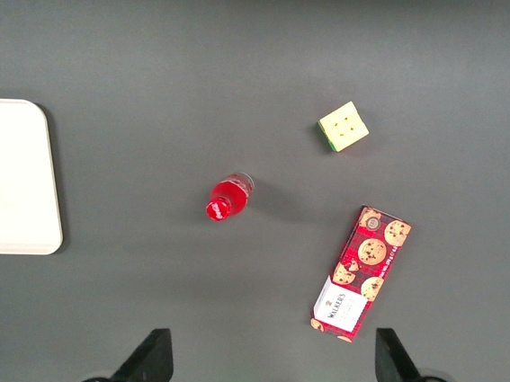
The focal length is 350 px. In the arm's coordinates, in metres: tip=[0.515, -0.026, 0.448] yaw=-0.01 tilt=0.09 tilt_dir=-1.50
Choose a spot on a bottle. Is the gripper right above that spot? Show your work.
Bottle: pixel (230, 193)
Where the gripper would land: (285, 188)
Gap right in the image ≈ -0.072 m
Gap up in the image ≈ 0.015 m
Image right, in the arm's axes = (cos(yaw), sin(yaw)) = (cos(-0.01), sin(-0.01)) = (1.000, -0.010)
Image up, in the arm's axes = (-sin(yaw), cos(yaw)) = (0.010, 1.000)
Move = gap right × image right + gap up × image up = -0.072 × (1.000, -0.010) + 0.015 × (0.010, 1.000) = (-0.072, 0.016) m
Target = tip + move = (0.515, -0.026) + (-0.072, 0.016) = (0.443, -0.010) m
Length of the move = √((-0.072)² + 0.016²) = 0.074 m
Lined up (within 0.02 m)? 0.074 ≥ 0.02, so no
